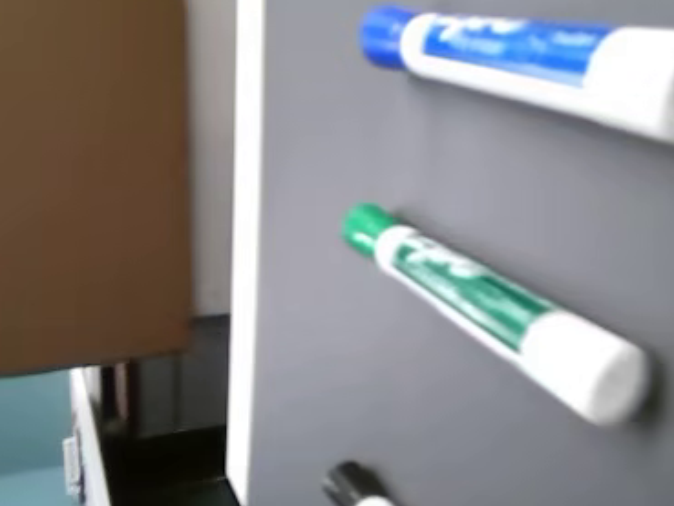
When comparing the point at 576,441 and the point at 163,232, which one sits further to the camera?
the point at 163,232

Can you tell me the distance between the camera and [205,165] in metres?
0.661

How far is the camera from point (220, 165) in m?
0.667

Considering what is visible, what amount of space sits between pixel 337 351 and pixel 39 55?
1.474 feet

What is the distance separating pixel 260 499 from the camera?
39.9 centimetres

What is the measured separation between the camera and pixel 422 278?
6.92 inches

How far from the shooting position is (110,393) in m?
2.676

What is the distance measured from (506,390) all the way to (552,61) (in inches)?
3.46

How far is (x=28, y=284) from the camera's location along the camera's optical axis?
24.62 inches

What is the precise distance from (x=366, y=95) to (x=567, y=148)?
106 mm

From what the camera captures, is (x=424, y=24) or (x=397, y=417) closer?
(x=424, y=24)

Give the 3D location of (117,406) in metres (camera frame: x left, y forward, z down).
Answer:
(0.899, 2.674, 0.634)

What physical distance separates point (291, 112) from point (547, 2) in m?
0.175

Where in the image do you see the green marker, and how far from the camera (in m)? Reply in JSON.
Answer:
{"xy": [488, 311], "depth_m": 0.151}

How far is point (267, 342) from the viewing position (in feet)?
1.211

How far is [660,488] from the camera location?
12.5cm

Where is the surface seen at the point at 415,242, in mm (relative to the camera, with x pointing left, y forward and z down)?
(-23, 186, -3)

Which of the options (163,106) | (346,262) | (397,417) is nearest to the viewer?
(397,417)

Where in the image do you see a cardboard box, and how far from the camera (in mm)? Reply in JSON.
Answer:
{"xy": [26, 128], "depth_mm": 591}
